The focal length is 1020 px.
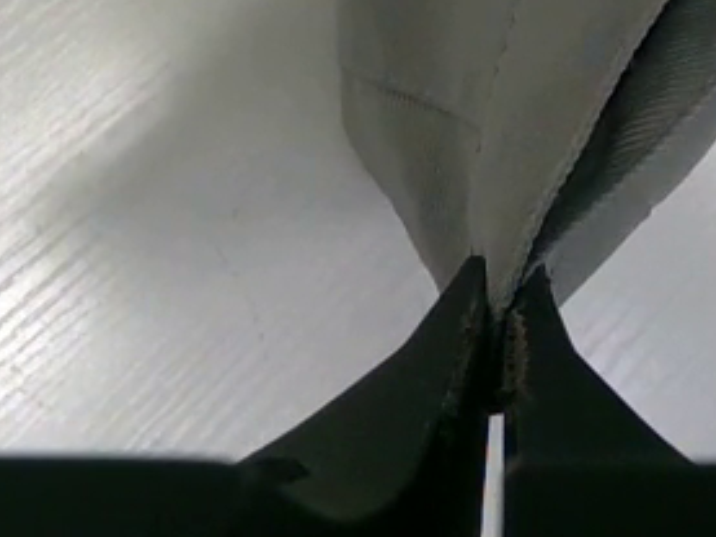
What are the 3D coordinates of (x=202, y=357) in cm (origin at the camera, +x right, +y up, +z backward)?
(-3.6, -2.1, -25.8)

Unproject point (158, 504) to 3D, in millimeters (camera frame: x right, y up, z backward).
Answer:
(-6, -8, -36)

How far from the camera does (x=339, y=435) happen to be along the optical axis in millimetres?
87

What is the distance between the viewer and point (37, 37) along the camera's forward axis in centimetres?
24.0

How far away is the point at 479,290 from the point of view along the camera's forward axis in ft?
0.42

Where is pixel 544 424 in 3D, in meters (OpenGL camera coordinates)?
(0.016, -0.013, -0.086)

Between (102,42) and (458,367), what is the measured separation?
0.549 ft

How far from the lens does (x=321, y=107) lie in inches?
9.84

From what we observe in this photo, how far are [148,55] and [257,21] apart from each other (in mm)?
26

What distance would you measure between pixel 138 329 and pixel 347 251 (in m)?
0.05

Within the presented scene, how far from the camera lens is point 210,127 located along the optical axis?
248 millimetres

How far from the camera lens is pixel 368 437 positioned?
86mm

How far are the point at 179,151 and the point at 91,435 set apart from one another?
0.230ft

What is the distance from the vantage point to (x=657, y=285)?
26.9 centimetres

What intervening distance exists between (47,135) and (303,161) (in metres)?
0.06

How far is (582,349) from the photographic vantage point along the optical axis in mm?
270

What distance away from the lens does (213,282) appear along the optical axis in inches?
10.05

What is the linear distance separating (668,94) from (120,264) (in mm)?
156
